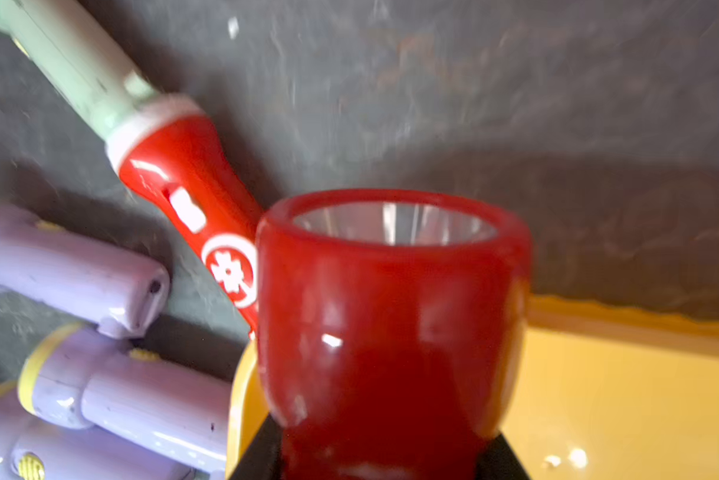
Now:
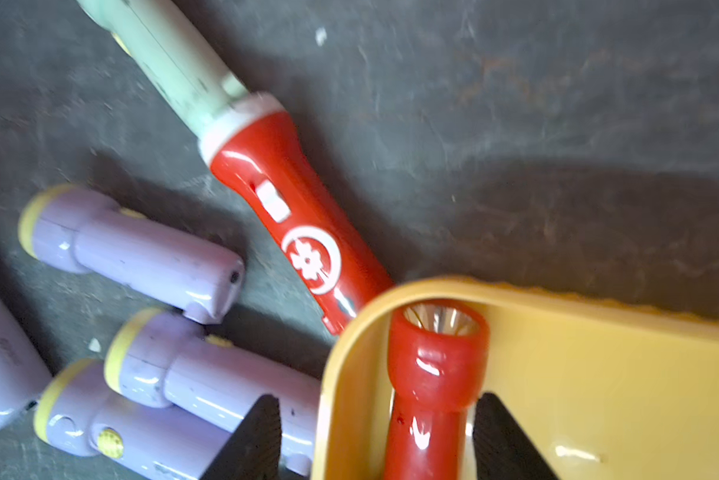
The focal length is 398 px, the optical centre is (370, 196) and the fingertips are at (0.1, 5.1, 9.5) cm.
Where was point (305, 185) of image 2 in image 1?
[222, 189]
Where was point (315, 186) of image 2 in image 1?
[233, 190]
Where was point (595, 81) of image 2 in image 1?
[513, 57]
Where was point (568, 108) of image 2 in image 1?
[487, 87]
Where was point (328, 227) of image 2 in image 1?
[248, 234]
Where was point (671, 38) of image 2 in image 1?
[589, 5]
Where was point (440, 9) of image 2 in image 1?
out of view
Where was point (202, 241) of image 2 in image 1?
[122, 252]
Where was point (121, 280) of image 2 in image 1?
[36, 297]
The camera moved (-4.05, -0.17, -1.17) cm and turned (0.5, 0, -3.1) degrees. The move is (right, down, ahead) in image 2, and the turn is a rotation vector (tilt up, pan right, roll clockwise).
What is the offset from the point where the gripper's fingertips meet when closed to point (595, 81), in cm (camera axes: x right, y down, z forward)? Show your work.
Match in image 1: (513, 57)
Lens distortion: small
With the camera's turn undone = (513, 57) rotated by (-0.5, 0, 3.1) degrees = (520, 69)
Parallax in x = 520 - 595 = -75 px
Pixels from centre = 520 - 370 = 150 px
Depth = (focal length * move right - pixels from centre * move ahead) / parallax = (398 * (-4.05) - 150 * (-1.17)) / (-75) = (-1611.9 - (-175.5)) / (-75) = -1436.4 / (-75) = 19.2 cm
Right of the camera: about 10.9 cm
Down from the camera: about -5.1 cm
From the fingertips = (right, down, depth) - fingertips = (10.9, -5.1, 19.2) - (0.1, 5.1, 9.5) = (10.8, -10.2, 9.7) cm
Between the fingers? no
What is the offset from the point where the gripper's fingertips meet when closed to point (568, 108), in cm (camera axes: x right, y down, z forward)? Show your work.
Match in image 1: (487, 87)
Lens distortion: small
With the camera's turn undone = (487, 87) rotated by (-0.5, 0, 3.1) degrees = (492, 97)
Parallax in x = 492 - 568 = -76 px
Pixels from centre = 492 - 370 = 122 px
Depth = (focal length * move right - pixels from centre * move ahead) / parallax = (398 * (-4.05) - 122 * (-1.17)) / (-76) = (-1611.9 - (-142.74)) / (-76) = -1469.16 / (-76) = 19.3 cm
Right of the camera: about 9.6 cm
Down from the camera: about -4.0 cm
From the fingertips = (right, down, depth) - fingertips = (9.6, -4.0, 19.3) - (0.1, 5.1, 9.5) = (9.5, -9.1, 9.8) cm
Between the fingers? no
